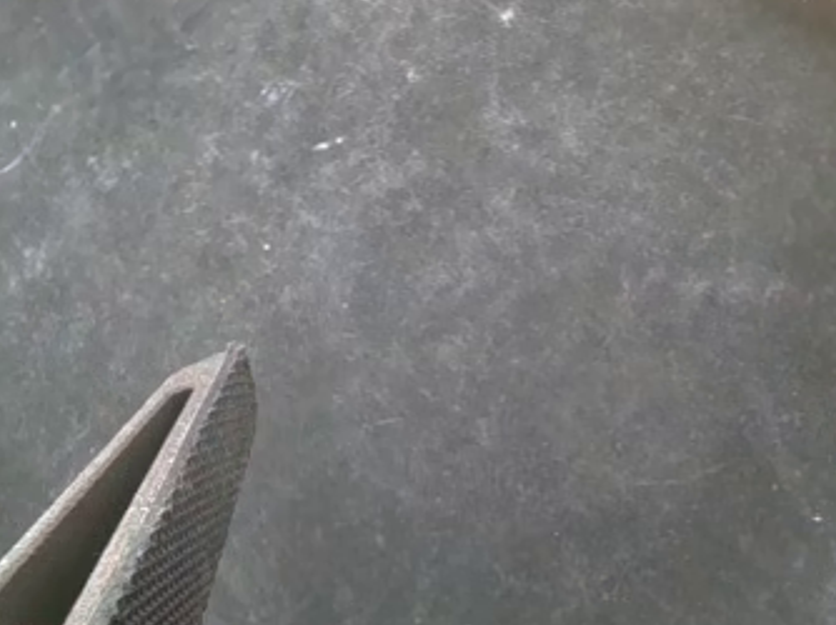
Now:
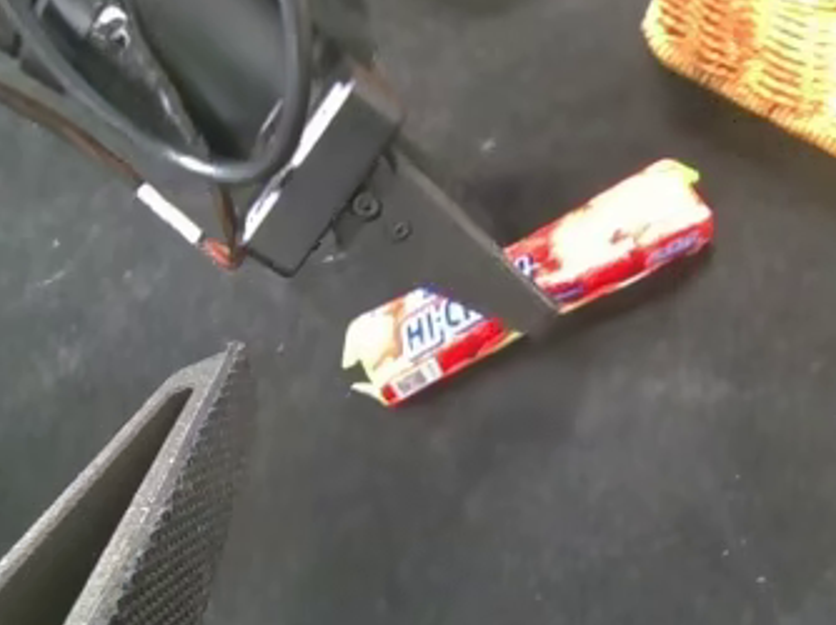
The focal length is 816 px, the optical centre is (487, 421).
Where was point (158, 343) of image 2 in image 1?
[133, 240]
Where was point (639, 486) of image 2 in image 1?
[676, 407]
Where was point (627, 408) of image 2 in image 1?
[664, 317]
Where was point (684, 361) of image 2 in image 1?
[733, 261]
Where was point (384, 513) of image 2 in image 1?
[383, 434]
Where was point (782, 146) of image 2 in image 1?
out of view
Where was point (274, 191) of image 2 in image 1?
moved
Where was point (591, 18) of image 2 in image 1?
out of view
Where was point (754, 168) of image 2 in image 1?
[824, 31]
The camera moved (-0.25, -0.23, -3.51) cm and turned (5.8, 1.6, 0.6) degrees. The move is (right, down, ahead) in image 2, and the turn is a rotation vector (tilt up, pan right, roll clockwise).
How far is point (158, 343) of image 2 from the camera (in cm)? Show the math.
Match in image 1: (133, 240)
Lens distortion: small
Corrected for the turn = (133, 240) rotated by (-5.8, -1.6, -0.6) degrees = (110, 327)
Shift in x = 110 − 158 = -48 px
Pixels from centre = 110 − 487 = -377 px
Depth = (focal length × move right − pixels from centre × move ahead) ÷ shift = (816 × (-0.25) − (-377) × (-3.51)) ÷ (-48) = (-204 − 1323.27) ÷ (-48) = -1527.27 ÷ (-48) = 31.8 cm
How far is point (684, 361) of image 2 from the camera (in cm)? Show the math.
Match in image 1: (733, 261)
Lens distortion: small
Corrected for the turn = (733, 261) rotated by (-5.8, -1.6, -0.6) degrees = (704, 344)
Shift in x = 704 − 684 = 20 px
Pixels from centre = 704 − 487 = 217 px
Depth = (focal length × move right − pixels from centre × move ahead) ÷ shift = (816 × (-0.25) − 217 × (-3.51)) ÷ 20 = (-204 − (-761.67)) ÷ 20 = 557.67 ÷ 20 = 27.9 cm
